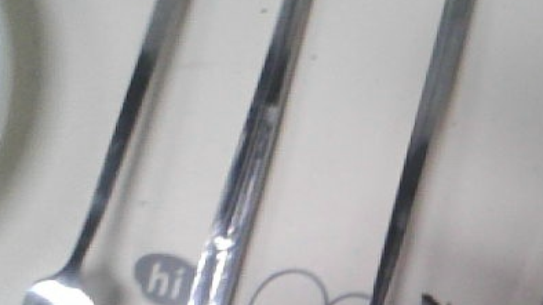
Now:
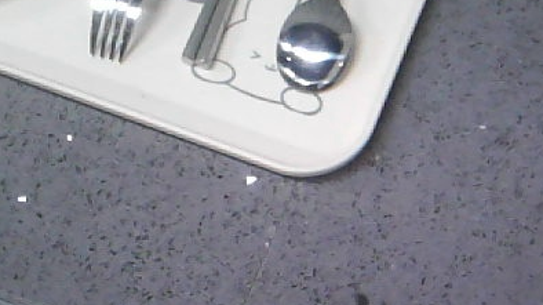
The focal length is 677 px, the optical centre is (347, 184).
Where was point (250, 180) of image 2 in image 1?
out of view
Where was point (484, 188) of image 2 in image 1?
out of view
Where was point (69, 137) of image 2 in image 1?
out of view
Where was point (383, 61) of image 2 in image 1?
out of view
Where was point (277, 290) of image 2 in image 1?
out of view
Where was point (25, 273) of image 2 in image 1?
out of view
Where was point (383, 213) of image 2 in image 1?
out of view
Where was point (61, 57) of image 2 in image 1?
out of view
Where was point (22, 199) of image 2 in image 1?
out of view
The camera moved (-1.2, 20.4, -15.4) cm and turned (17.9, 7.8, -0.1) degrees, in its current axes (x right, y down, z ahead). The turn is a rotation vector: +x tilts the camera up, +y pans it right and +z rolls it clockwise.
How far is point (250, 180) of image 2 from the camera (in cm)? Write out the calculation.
In image 1: out of view, so can't triangulate
Estimated depth ≈ 31.5 cm
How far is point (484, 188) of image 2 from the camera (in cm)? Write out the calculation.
In image 1: out of view, so can't triangulate
Estimated depth ≈ 31.4 cm
